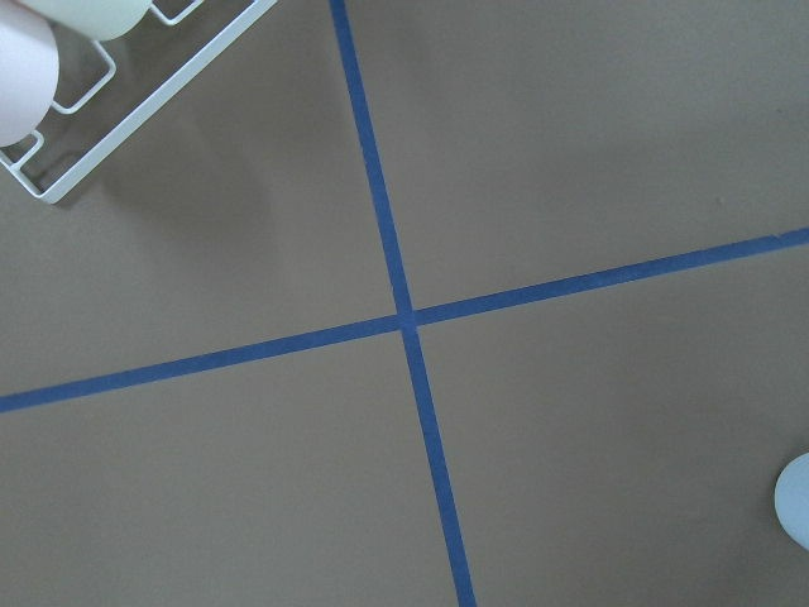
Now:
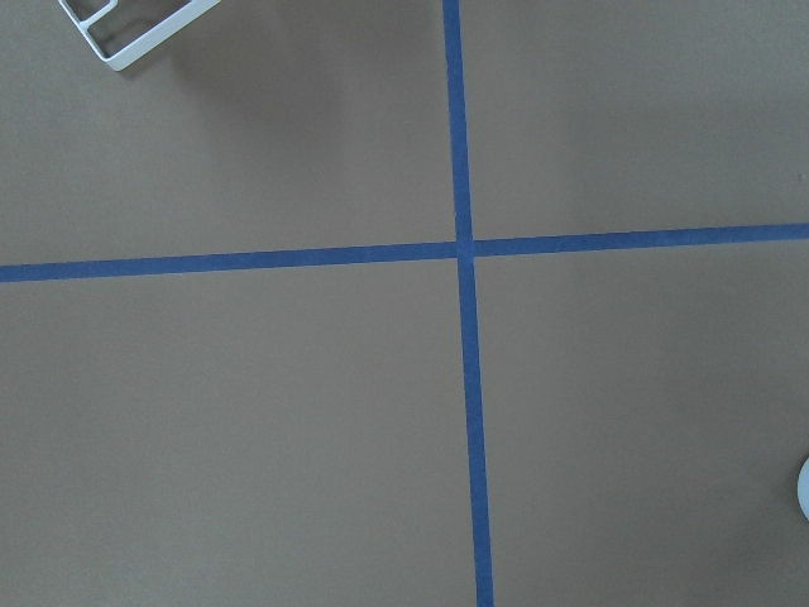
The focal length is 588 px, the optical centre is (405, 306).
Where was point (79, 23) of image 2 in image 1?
[10, 166]
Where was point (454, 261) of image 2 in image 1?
[398, 333]
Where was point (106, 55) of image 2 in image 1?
[40, 190]
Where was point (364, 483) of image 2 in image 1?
[343, 569]
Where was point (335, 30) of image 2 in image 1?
[253, 134]
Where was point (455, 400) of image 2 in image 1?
[420, 470]
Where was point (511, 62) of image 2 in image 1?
[423, 137]
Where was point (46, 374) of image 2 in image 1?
[16, 507]
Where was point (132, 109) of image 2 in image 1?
[71, 237]
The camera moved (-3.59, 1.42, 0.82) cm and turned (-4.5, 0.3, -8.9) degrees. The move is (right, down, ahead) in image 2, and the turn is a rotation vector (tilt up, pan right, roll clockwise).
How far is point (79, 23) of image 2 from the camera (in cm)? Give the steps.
In image 1: (10, 166)
Lens distortion: small
Without the rotation = (10, 166) rotated by (4.5, -0.3, 8.9) degrees = (26, 54)
Disparity in x = 26 - 79 = -53 px
Pixels from centre = 26 - 405 = -379 px
Depth = (focal length * move right - pixels from centre * move ahead) / disparity = (588 * (-3.59) - (-379) * 0.82) / (-53) = (-2110.92 - (-310.78)) / (-53) = -1800.14 / (-53) = 34.0 cm
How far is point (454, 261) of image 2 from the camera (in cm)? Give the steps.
In image 1: (398, 333)
Lens distortion: small
Without the rotation = (398, 333) rotated by (4.5, -0.3, 8.9) degrees = (394, 285)
Disparity in x = 394 - 454 = -60 px
Pixels from centre = 394 - 405 = -11 px
Depth = (focal length * move right - pixels from centre * move ahead) / disparity = (588 * (-3.59) - (-11) * 0.82) / (-60) = (-2110.92 - (-9.02)) / (-60) = -2101.9 / (-60) = 35.0 cm
